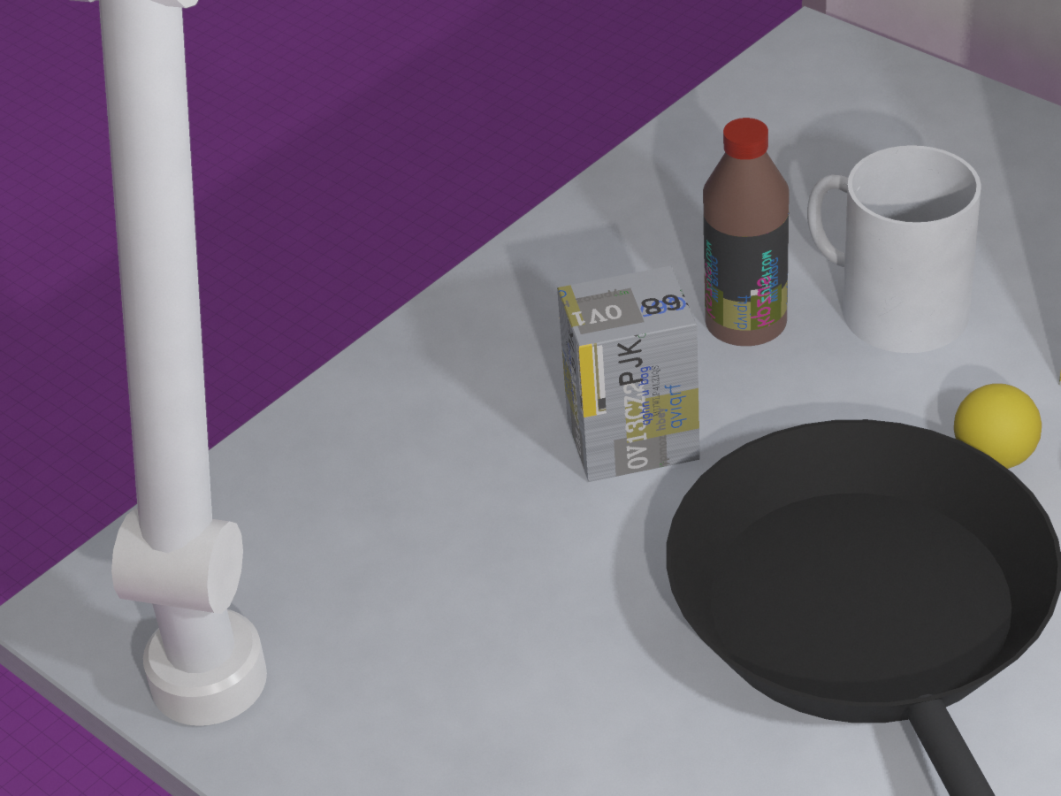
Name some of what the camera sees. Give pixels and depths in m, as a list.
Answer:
- bottle (745, 240): 1.482 m
- pan (866, 575): 1.373 m

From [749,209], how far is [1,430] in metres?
1.57

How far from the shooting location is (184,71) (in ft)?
3.76

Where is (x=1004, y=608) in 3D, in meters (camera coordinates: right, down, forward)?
(0.293, 0.130, 1.345)

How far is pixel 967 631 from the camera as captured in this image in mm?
1333

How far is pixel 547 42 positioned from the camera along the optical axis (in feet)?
11.03

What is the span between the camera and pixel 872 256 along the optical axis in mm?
1487

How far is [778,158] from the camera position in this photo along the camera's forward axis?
1.71 meters

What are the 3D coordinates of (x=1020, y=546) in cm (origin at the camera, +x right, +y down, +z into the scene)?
(30.6, 9.2, 135.7)

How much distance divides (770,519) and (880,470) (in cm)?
7.9

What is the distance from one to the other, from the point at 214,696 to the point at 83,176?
200.2 cm

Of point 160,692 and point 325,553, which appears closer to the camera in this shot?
point 160,692

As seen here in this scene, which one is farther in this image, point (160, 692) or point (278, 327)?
point (278, 327)

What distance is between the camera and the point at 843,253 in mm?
1568

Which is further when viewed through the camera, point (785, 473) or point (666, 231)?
point (666, 231)

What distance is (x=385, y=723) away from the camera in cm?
131.6

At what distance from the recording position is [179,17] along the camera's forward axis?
1.13 m

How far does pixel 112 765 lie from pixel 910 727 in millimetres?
1298
